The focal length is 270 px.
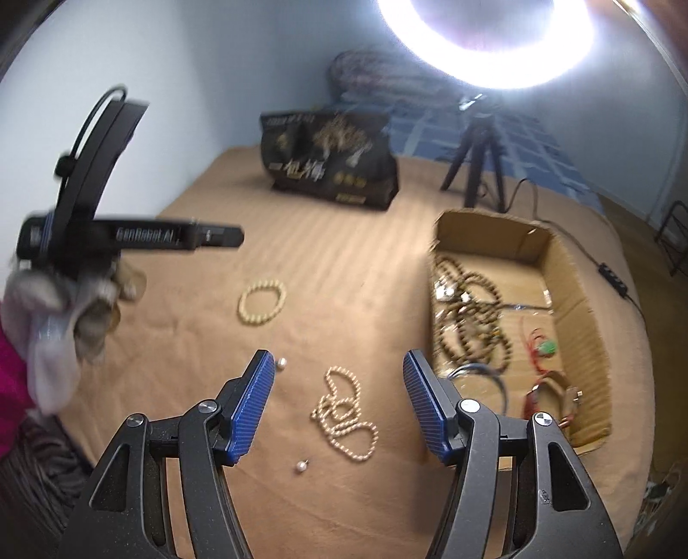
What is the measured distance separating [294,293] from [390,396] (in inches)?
6.06

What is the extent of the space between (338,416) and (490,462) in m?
0.176

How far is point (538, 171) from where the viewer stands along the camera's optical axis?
48.1 cm

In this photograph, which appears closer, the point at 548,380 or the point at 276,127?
the point at 548,380

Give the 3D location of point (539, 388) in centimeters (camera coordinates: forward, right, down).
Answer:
(18.4, 19.0, 9.7)

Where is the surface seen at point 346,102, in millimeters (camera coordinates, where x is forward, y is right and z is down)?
(925, 35, -773)

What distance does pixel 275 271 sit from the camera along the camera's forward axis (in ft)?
1.060

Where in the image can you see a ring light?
[495, 43]

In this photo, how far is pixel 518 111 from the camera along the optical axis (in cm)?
93.2

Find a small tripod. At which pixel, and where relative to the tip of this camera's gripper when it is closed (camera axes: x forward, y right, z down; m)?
(477, 159), offset (0.151, 0.179, -0.199)

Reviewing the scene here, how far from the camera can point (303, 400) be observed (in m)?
0.220

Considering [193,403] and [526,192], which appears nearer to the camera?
[193,403]

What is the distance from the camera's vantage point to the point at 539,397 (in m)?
0.179

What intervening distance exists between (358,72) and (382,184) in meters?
0.835

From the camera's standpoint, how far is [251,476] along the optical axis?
0.579 feet

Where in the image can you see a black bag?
(331,166)

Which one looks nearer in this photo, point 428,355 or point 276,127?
point 428,355

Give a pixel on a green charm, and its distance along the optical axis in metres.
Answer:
[546, 346], 0.209 metres

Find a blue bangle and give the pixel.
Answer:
(482,376)

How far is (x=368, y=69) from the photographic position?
0.777 meters

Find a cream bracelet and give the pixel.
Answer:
(262, 302)

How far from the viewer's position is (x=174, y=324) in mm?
285
